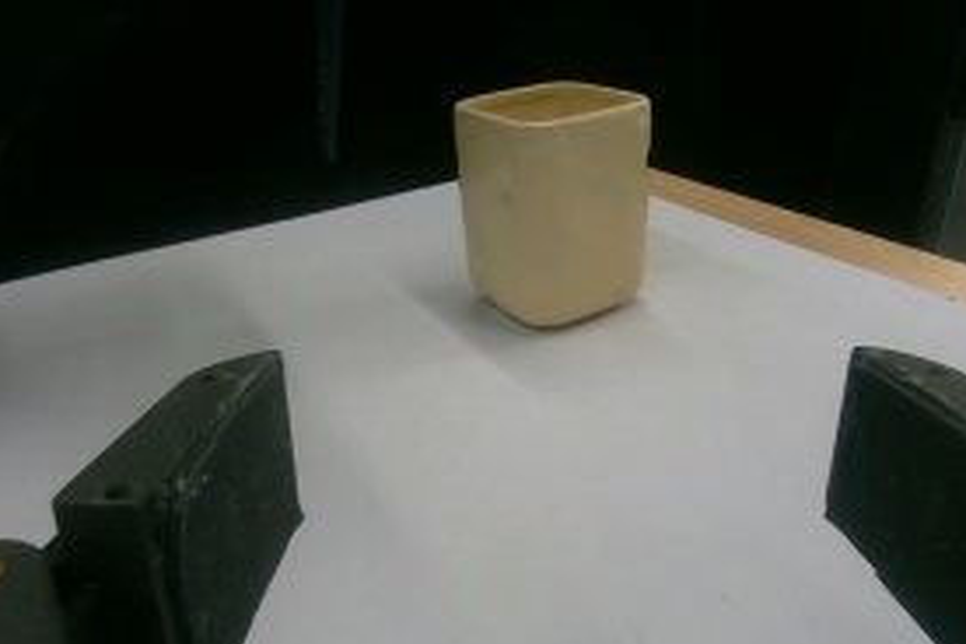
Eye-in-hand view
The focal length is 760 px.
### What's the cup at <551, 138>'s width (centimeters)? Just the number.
9.6

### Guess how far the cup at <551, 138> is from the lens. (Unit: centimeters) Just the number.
35.5

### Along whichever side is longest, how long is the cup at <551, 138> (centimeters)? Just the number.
13.9

